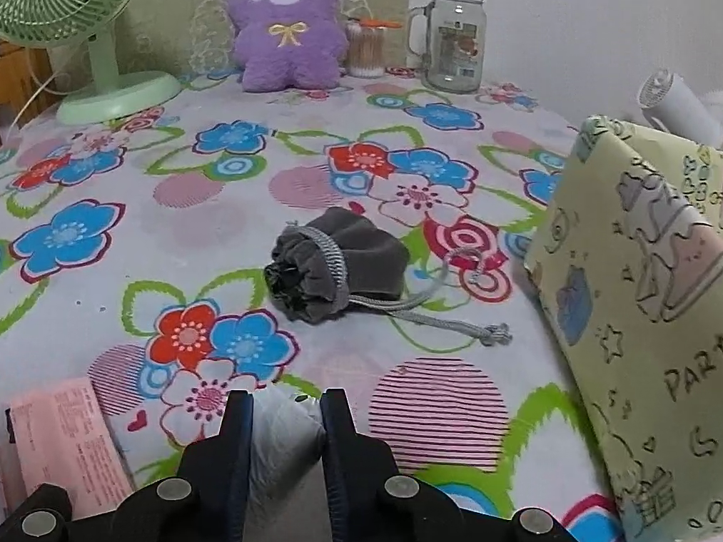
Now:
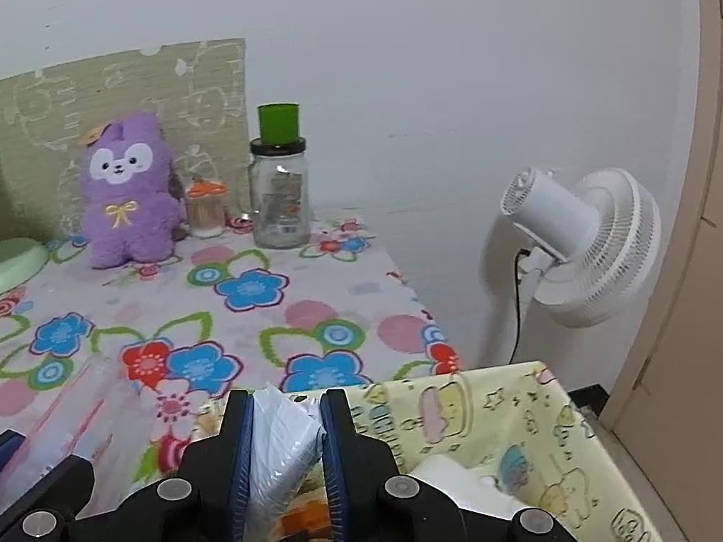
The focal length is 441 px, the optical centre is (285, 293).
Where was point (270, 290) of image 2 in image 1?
[466, 119]
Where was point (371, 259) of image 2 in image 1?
[546, 114]
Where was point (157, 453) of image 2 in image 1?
[423, 236]
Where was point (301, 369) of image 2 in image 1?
[536, 181]
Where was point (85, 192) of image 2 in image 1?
[238, 15]
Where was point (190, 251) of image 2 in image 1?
[358, 84]
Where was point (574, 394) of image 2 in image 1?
hidden
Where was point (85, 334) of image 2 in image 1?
[268, 134]
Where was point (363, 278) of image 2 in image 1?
[549, 126]
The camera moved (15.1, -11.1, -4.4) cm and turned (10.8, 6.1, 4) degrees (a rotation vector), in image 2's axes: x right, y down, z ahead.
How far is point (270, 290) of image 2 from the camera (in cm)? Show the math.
In image 1: (466, 119)
Lens distortion: too large to triangulate
Depth by eye: about 50.3 cm
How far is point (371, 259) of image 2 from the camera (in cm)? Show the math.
In image 1: (546, 114)
Lens distortion: too large to triangulate
Depth by eye: about 56.1 cm
